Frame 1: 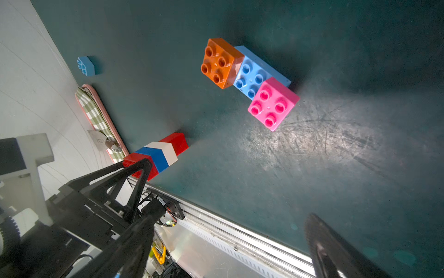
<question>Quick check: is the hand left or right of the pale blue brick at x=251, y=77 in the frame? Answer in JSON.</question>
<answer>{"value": "left"}</answer>
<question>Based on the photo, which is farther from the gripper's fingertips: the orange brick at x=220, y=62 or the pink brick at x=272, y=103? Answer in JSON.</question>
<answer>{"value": "orange brick"}</answer>
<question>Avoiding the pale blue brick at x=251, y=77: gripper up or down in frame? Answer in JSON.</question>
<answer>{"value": "down"}</answer>
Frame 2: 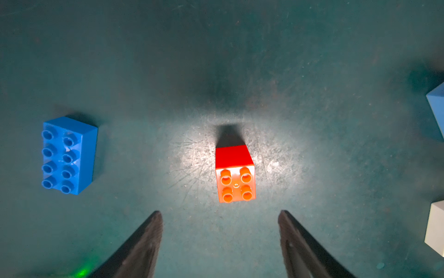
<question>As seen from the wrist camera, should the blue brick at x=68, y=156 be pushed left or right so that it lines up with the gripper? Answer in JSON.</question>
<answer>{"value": "right"}</answer>
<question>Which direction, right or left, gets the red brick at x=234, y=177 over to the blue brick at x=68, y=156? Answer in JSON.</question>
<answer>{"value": "left"}</answer>
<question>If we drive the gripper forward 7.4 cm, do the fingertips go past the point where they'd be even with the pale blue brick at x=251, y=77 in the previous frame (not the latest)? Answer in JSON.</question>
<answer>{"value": false}</answer>
